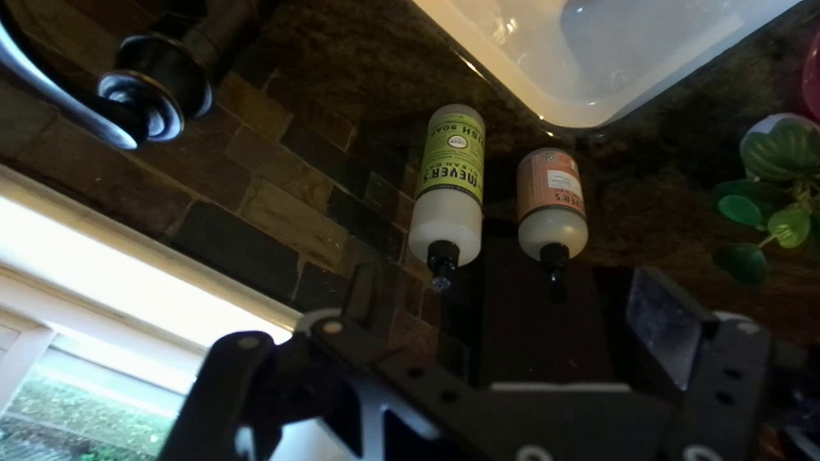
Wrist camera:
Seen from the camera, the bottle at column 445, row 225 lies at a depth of 38.5 centimeters.
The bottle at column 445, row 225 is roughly 5.8 centimeters across.
